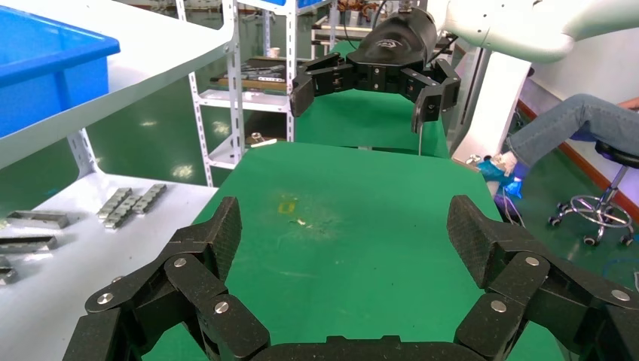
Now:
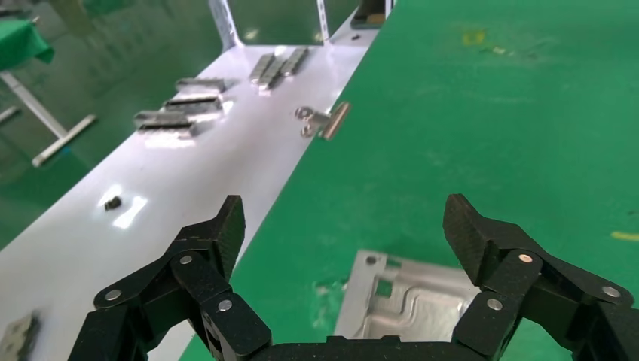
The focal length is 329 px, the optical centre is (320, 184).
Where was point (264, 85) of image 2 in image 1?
[111, 224]
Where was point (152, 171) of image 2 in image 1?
out of view
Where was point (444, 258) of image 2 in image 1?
out of view
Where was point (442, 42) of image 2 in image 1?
[262, 210]
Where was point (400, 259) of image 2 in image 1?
out of view
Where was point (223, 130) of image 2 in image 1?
[50, 276]
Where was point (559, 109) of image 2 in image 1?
[327, 285]
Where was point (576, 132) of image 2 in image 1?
[332, 308]
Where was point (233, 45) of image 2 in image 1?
[91, 172]
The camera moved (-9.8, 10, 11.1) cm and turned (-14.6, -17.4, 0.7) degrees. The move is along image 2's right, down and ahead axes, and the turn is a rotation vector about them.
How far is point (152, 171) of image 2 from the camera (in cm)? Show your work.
Same point in image 1: out of view, so can't triangulate
Depth by eye ≈ 56.0 cm
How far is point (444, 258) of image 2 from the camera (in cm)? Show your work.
Same point in image 1: out of view, so can't triangulate
Depth by eye ≈ 25.5 cm
